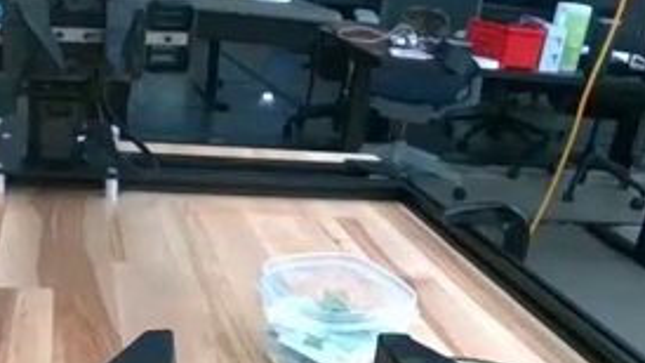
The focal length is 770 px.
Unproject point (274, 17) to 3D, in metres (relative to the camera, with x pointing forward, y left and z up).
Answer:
(1.240, 0.082, 0.259)

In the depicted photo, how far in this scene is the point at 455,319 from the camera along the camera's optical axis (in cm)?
57.2

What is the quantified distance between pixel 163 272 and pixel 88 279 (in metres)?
0.06

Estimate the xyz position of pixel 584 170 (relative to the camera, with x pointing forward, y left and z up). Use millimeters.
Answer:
(3912, -1246, 41)

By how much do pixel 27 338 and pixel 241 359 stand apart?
132mm

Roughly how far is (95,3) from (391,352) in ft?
1.64

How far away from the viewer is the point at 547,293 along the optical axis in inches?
24.61

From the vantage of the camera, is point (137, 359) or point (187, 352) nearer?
point (137, 359)

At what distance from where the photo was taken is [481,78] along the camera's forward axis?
2.67 m

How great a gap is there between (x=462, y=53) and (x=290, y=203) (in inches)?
76.13

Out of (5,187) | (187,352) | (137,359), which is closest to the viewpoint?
(137,359)

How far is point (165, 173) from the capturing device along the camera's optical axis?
2.473 ft

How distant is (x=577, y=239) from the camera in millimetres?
3632

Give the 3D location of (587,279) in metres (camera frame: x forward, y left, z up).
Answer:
(3.168, -1.029, -0.394)

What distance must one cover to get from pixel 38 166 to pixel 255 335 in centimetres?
32.3

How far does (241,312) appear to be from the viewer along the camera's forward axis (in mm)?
522

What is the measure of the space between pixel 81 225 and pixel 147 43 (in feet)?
0.56

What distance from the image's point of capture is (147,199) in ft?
2.35

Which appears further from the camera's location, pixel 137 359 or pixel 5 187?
pixel 5 187

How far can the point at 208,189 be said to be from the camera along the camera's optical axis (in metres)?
0.76

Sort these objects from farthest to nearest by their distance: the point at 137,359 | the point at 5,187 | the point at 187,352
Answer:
the point at 5,187
the point at 187,352
the point at 137,359

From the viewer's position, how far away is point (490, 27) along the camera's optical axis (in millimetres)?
2670

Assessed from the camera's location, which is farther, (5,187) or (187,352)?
(5,187)
